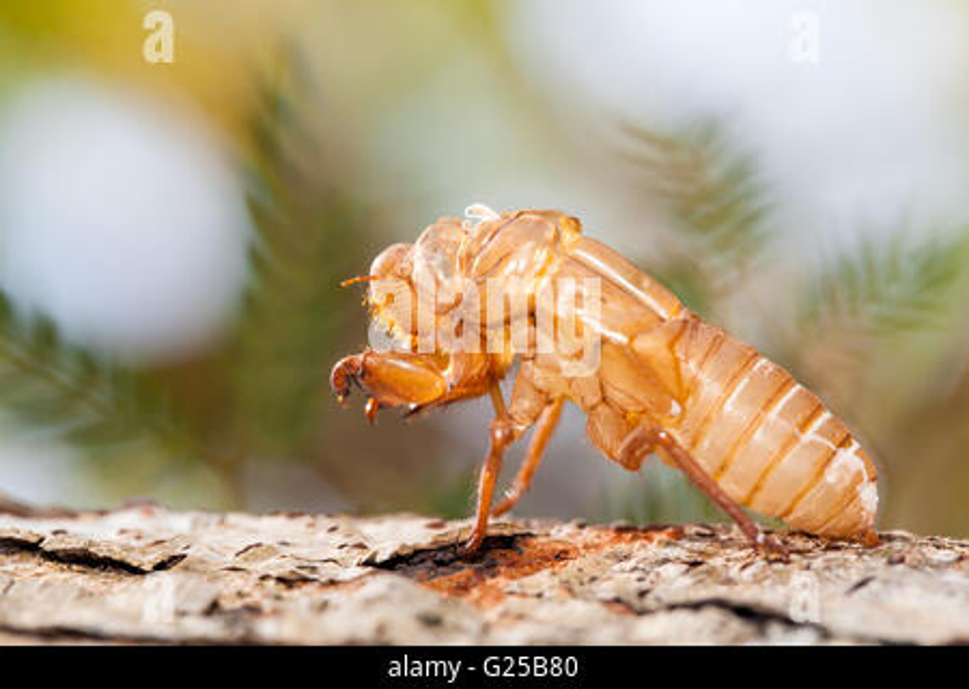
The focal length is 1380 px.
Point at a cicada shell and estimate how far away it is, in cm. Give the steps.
Pixel: (616, 384)
Edge pixels: (371, 272), (875, 487)
Size in pixels = √((875 − 371)² + (487 − 272)²) = 548 px
Physical size ≈ 2.8 cm
Distance from the camera = focal length × physical size ÷ size in pixels = 1380 × 2.8 ÷ 548 = 7.1 cm
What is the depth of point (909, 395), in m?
0.090
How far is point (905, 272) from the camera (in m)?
0.073
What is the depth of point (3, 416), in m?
0.074
